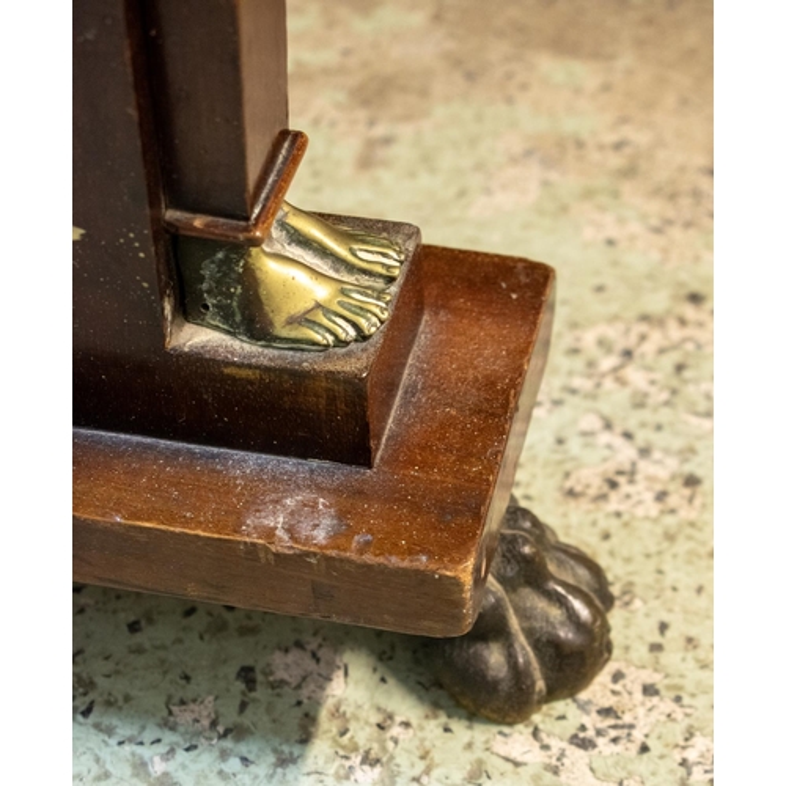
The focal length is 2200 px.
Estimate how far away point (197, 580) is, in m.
0.692
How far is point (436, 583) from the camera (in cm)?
66.7
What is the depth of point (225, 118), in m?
0.650
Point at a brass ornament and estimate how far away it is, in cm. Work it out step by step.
Pixel: (291, 283)
Endpoints: (183, 285), (395, 280)
Size in the image = √((395 − 183)² + (285 − 280)²) = 212 px
Real size ≈ 6.7 cm
Distance = focal length × real size / size in the image = 2200 × 6.7 / 212 = 69.5 cm
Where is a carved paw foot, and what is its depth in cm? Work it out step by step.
Pixel: (530, 626)
Endpoints: (488, 717), (566, 544)
Size in the image = √((566 − 488)² + (717 − 544)²) = 190 px
Real size ≈ 6.5 cm
Distance = focal length × real size / size in the image = 2200 × 6.5 / 190 = 75.3 cm
